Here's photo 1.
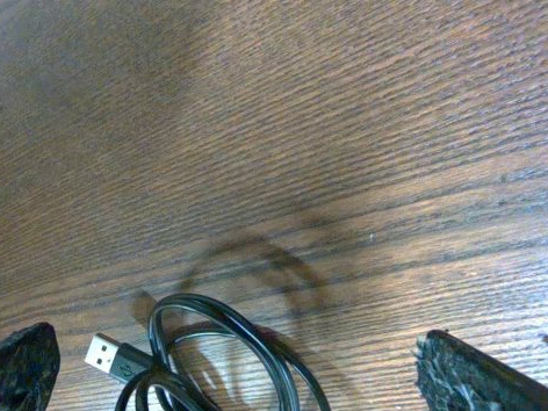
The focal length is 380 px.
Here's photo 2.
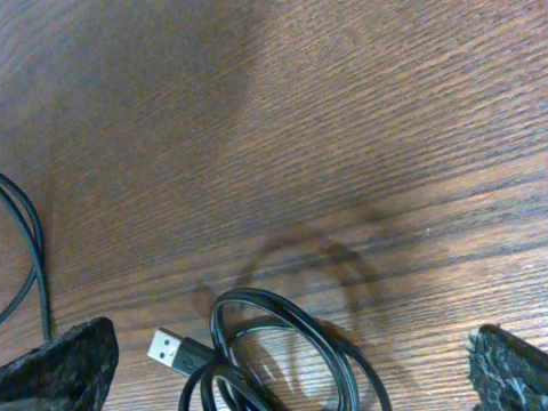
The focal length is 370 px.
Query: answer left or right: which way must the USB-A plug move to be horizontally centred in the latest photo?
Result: right
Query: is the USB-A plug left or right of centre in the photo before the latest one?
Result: left
